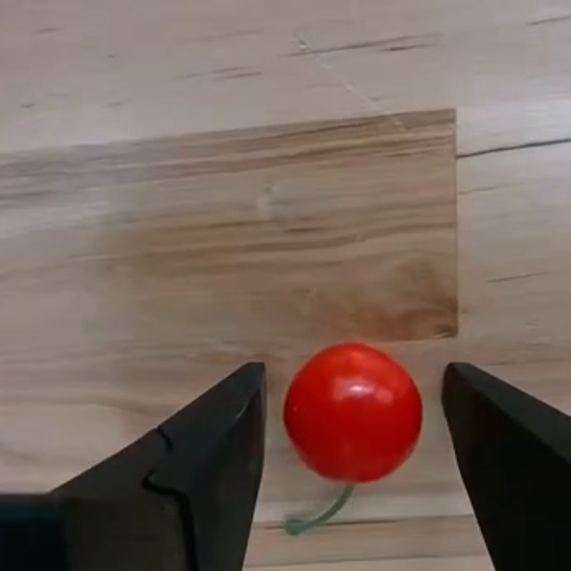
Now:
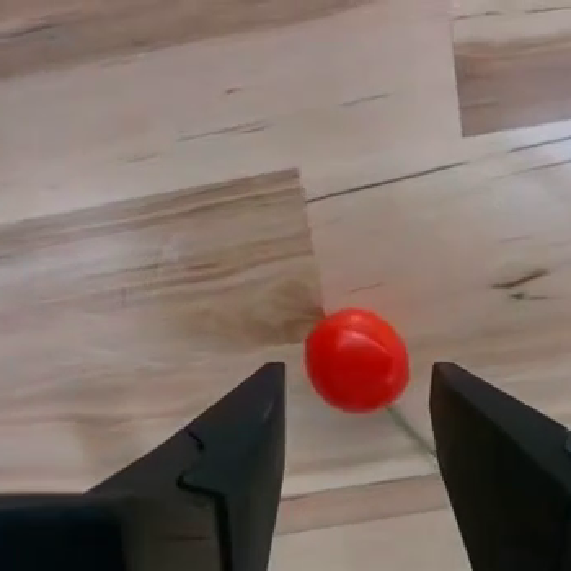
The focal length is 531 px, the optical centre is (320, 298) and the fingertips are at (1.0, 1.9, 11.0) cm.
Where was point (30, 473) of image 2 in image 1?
[61, 463]
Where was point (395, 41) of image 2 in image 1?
out of view
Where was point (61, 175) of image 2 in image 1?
[126, 88]
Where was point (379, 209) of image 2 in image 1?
[555, 176]
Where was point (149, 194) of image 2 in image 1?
[245, 127]
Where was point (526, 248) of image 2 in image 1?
out of view
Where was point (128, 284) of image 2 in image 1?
[203, 245]
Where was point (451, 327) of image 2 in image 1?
out of view
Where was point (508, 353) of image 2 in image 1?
out of view
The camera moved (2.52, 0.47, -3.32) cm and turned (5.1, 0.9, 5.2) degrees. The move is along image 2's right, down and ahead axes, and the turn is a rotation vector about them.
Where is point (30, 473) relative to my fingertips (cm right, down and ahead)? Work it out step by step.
Same point in image 1: (61, 463)
Lens distortion: small
Without the rotation = (61, 463) rotated by (-5.1, -0.9, -5.2) degrees = (60, 542)
Shift in y = 542 - 473 = 69 px
Pixels from centre = 542 - 298 = 244 px
Depth = (focal length × move down - pixels from centre × move ahead) / shift = (531 × 0.47 - 244 × (-3.32)) / 69 = (249.57 - (-810.08)) / 69 = 1059.65 / 69 = 15.4 cm
Right of the camera ≈ -8.5 cm
Down from the camera ≈ 5.2 cm
Offset = (right, down, depth) - fingertips = (-8.5, 5.2, 15.4) - (1.0, 1.9, 11.0) = (-9.5, 3.3, 4.4) cm
Between the fingers? no
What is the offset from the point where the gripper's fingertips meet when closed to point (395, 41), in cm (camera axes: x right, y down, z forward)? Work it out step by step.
Same point in image 1: out of view, so can't triangulate
Depth by eye ≈ 12.3 cm
Right of the camera = (x - centre x) × depth / focal length = (395 - 320) × 12.3 / 531 = 1.7 cm
Down from the camera = (y - centre y) × depth / focal length = (41 - 298) × 12.3 / 531 = -6.0 cm
Offset = (right, down, depth) - fingertips = (1.7, -6.0, 12.3) - (1.0, 1.9, 11.0) = (0.7, -7.9, 1.3) cm
Between the fingers? no
